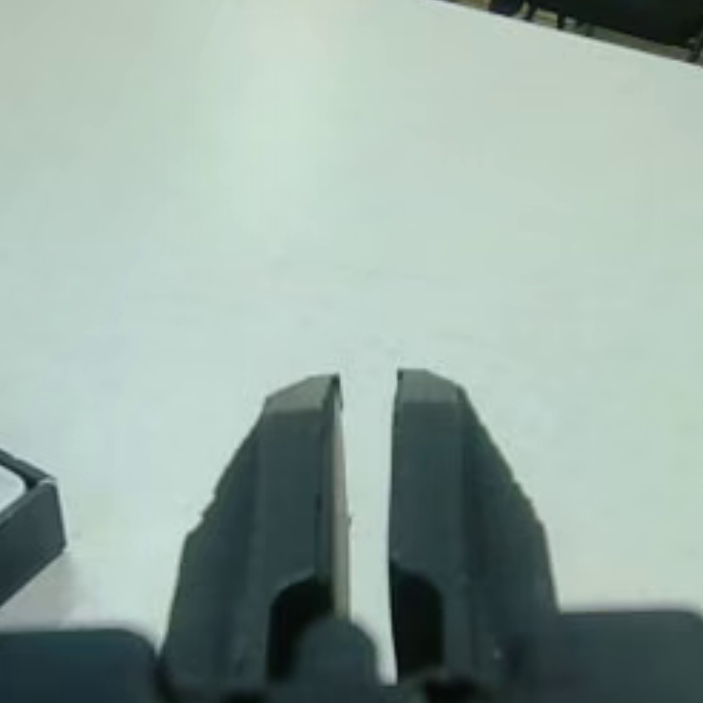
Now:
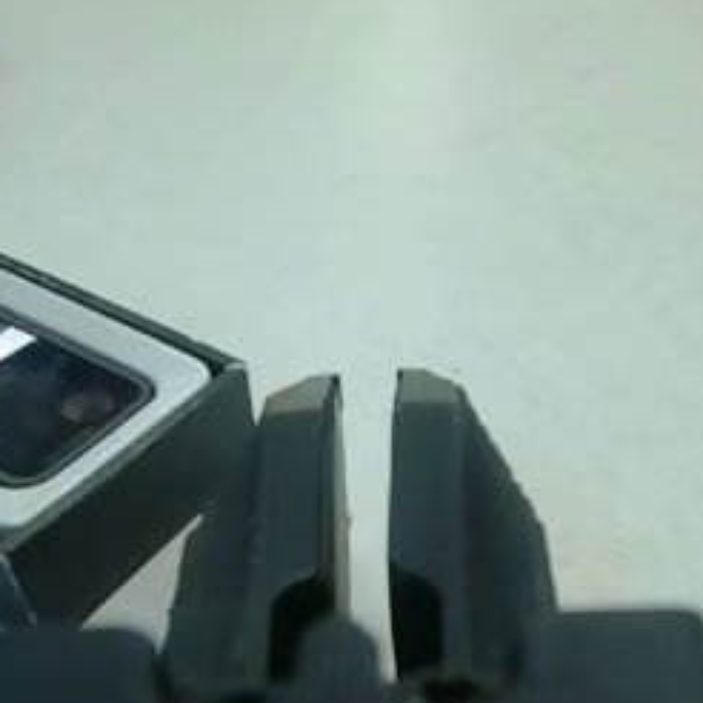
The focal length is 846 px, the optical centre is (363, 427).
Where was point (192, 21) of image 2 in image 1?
[41, 128]
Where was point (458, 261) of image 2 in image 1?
[249, 379]
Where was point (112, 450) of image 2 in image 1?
out of view
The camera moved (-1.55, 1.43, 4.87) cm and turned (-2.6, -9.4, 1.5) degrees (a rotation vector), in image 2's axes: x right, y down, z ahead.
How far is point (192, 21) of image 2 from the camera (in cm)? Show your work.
Same point in image 1: (41, 128)
Lens distortion: small
With the camera's turn undone = (41, 128) rotated by (2.6, 9.4, -1.5) degrees = (180, 106)
Disparity in y = 106 - 21 = 85 px
Pixels from centre = 106 - 427 = -321 px
Depth = (focal length × move down - pixels from centre × move ahead) / disparity = (846 × 1.43 - (-321) × 4.87) / 85 = (1209.78 - (-1563.27)) / 85 = 2773.05 / 85 = 32.6 cm
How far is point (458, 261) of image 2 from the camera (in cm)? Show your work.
Same point in image 1: (249, 379)
Lens distortion: small
With the camera's turn undone = (249, 379) rotated by (2.6, 9.4, -1.5) degrees = (387, 342)
Disparity in y = 342 - 261 = 81 px
Pixels from centre = 342 - 427 = -85 px
Depth = (focal length × move down - pixels from centre × move ahead) / disparity = (846 × 1.43 - (-85) × 4.87) / 81 = (1209.78 - (-413.95)) / 81 = 1623.73 / 81 = 20.0 cm
